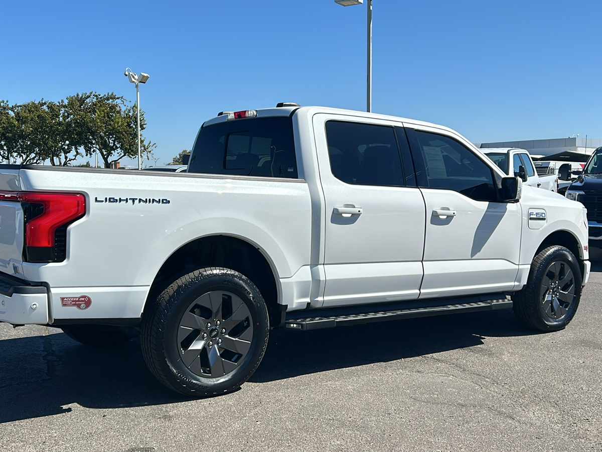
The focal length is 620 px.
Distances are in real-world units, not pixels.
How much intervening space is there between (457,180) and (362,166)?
1.03 metres

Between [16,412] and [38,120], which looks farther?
[38,120]

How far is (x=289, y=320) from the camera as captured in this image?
14.7 feet

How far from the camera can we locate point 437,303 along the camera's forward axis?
5.33 meters

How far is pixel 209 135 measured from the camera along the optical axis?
5535 mm

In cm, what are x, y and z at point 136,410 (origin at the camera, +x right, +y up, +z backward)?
(-105, -117, -393)

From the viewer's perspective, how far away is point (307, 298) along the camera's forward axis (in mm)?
4534

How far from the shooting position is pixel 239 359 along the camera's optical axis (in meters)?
4.26

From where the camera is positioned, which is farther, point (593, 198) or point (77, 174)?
point (593, 198)

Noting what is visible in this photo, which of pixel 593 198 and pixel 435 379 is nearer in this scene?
pixel 435 379

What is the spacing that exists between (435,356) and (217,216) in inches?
94.6

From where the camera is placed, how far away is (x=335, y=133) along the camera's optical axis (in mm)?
4869

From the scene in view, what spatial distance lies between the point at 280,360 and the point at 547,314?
2.70m

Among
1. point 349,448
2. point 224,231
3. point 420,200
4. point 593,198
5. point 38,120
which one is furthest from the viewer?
point 38,120

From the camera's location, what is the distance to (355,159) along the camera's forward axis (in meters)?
4.89

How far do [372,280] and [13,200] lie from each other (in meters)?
2.60

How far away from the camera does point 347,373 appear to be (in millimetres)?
4767

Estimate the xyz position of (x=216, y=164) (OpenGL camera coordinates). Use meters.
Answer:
(-0.74, 0.53, -5.41)

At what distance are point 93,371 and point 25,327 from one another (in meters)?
1.83

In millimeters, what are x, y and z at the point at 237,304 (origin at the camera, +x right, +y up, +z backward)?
(-431, -525, -4192)

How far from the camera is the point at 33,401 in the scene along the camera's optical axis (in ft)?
13.3

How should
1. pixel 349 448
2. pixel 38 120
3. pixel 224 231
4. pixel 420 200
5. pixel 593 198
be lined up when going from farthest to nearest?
pixel 38 120 > pixel 593 198 > pixel 420 200 > pixel 224 231 > pixel 349 448

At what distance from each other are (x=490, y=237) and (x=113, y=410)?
136 inches
